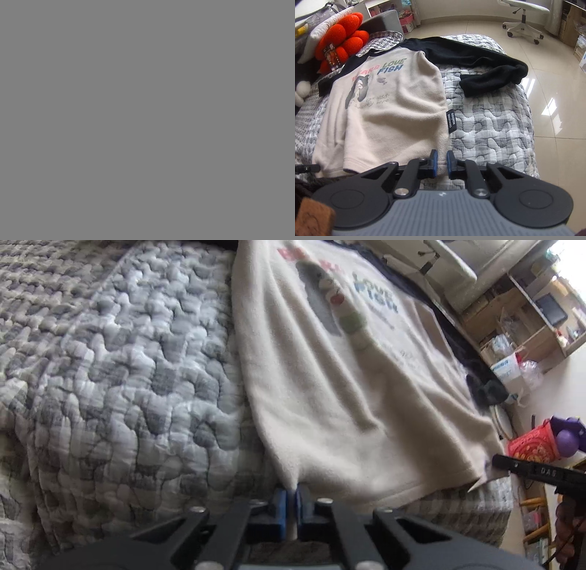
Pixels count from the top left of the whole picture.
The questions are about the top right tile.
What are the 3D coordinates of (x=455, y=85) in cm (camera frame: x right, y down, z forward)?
(2.5, -6.5, 24.4)

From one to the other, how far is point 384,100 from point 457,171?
21.9cm

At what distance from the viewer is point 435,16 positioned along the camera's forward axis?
1697mm

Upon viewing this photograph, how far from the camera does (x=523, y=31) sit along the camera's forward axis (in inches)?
44.66

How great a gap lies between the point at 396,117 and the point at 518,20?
7.673 ft

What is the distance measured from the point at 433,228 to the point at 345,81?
46.5cm

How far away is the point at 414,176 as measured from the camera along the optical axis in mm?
72

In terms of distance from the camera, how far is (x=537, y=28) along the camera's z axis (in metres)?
1.34

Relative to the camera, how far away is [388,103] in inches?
9.57

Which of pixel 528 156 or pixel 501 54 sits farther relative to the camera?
pixel 501 54

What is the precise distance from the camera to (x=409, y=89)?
25.2 cm

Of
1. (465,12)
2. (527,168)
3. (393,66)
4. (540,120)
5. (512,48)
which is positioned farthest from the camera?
(465,12)

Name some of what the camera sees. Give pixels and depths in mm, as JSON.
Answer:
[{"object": "cream sweatshirt", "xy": [389, 109], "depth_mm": 200}, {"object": "red plush toy", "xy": [344, 41], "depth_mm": 513}]

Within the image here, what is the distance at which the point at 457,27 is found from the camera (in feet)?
4.91

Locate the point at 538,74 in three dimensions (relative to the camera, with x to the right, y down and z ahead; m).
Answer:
(0.727, -0.343, 0.778)

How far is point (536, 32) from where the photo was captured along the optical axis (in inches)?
42.73

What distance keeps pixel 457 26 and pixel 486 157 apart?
192.8 cm

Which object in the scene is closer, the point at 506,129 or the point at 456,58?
the point at 506,129
